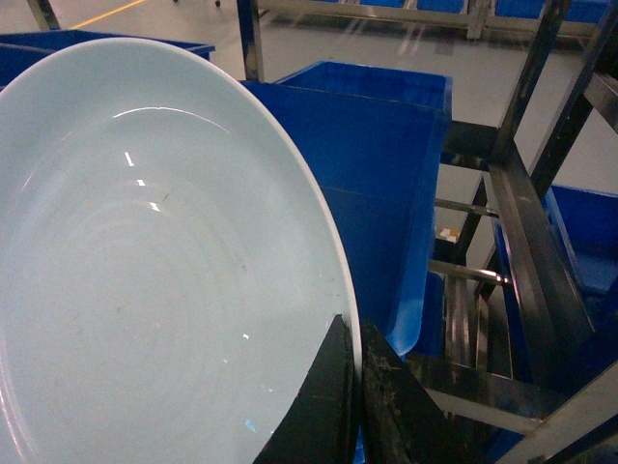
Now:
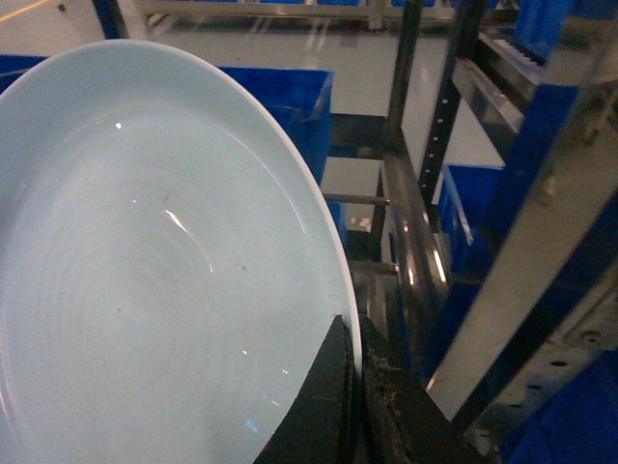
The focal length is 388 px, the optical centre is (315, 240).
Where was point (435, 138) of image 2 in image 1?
[549, 155]
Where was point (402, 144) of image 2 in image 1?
[511, 157]
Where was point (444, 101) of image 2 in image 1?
[568, 117]
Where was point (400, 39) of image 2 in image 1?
[530, 50]
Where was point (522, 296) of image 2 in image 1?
out of view
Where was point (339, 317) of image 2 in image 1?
on the gripper
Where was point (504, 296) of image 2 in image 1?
out of view
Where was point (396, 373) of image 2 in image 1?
on the gripper
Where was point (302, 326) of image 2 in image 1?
moved
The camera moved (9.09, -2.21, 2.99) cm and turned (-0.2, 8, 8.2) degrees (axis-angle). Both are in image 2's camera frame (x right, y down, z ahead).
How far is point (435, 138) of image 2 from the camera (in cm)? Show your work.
Same point in image 1: (549, 155)
Lens distortion: small
Without the rotation = (549, 155) rotated by (0.2, -8, -8.2) degrees = (468, 133)
Shift in x = 468 - 435 = 33 px
Pixels from centre = 468 - 315 = 153 px
Depth = (focal length × move right - pixels from centre × move ahead) / shift = (388 × 9.09 - 153 × 2.99) / 33 = (3526.92 - 457.47) / 33 = 3069.45 / 33 = 93.0 cm
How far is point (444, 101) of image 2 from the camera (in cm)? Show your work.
Same point in image 1: (568, 117)
Lens distortion: small
Without the rotation = (568, 117) rotated by (0.2, -8, -8.2) degrees = (479, 96)
Shift in x = 479 - 444 = 35 px
Pixels from centre = 479 - 315 = 164 px
Depth = (focal length × move right - pixels from centre × move ahead) / shift = (388 × 9.09 - 164 × 2.99) / 35 = (3526.92 - 490.36) / 35 = 3036.56 / 35 = 86.8 cm
